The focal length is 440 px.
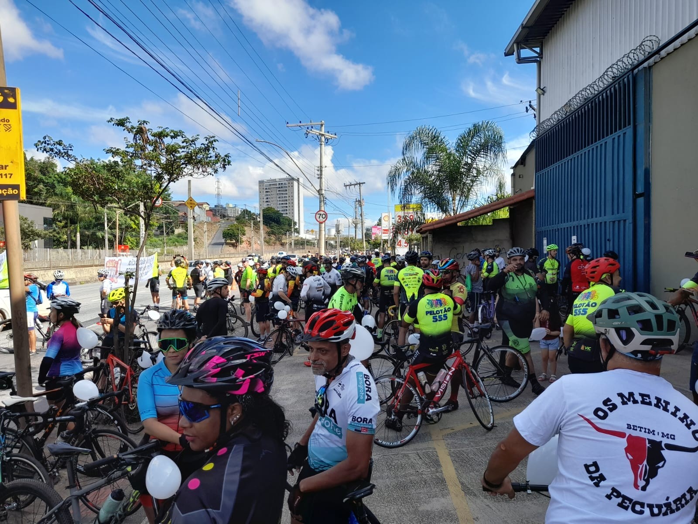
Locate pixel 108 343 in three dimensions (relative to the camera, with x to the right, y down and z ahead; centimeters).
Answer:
(-345, 117, 630)

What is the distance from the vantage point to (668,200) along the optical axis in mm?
8320

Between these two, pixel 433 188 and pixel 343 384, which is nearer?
pixel 343 384

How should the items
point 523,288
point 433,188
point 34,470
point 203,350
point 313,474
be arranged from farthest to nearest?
point 433,188
point 523,288
point 34,470
point 313,474
point 203,350

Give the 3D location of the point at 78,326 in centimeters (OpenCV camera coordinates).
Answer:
(-303, 72, 491)

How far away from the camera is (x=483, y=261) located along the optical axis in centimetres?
1359

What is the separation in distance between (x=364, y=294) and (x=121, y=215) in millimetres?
45640

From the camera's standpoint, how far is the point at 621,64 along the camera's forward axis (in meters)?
9.88

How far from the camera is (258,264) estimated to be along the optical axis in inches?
722

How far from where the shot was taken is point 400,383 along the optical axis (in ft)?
16.3

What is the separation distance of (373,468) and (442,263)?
310 cm

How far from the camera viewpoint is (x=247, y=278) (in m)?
12.7

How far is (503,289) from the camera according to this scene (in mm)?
6340

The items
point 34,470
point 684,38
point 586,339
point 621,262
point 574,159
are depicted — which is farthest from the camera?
point 574,159

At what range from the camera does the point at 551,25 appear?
14734 millimetres

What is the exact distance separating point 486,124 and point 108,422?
59.6 ft

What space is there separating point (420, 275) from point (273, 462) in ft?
22.8

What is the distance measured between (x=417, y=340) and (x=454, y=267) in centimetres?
181

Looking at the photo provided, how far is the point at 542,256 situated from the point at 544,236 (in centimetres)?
68

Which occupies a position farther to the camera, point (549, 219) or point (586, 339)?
point (549, 219)

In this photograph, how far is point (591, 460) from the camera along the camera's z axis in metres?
1.61

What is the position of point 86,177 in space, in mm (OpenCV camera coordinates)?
(-4499, -1437, 7508)

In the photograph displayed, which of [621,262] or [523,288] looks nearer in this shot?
[523,288]
